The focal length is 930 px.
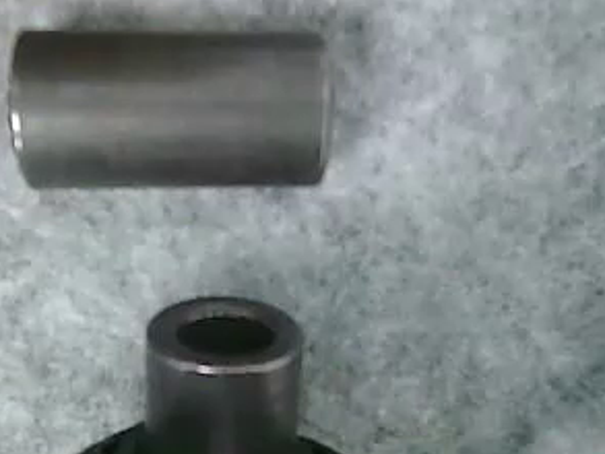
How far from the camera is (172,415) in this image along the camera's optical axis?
10.3cm

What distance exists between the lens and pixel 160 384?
0.340ft

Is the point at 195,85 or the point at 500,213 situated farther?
the point at 500,213

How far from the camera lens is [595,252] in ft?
0.41

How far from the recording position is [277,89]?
0.10 meters

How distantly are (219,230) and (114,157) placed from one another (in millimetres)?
22

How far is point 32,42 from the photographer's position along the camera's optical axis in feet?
0.33

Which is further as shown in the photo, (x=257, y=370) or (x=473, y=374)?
(x=473, y=374)

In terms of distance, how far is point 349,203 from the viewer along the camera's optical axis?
122 millimetres

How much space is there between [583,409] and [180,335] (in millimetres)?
58

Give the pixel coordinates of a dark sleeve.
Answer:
(224, 438)

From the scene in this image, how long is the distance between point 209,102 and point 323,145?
13 millimetres

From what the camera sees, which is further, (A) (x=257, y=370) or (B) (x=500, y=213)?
(B) (x=500, y=213)

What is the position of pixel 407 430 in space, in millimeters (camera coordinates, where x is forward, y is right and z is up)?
(125, 14, -28)

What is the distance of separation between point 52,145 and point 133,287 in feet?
0.08

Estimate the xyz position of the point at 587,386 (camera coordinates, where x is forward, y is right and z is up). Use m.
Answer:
(0.127, 0.039, -0.022)

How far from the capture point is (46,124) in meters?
0.10

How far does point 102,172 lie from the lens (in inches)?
4.07
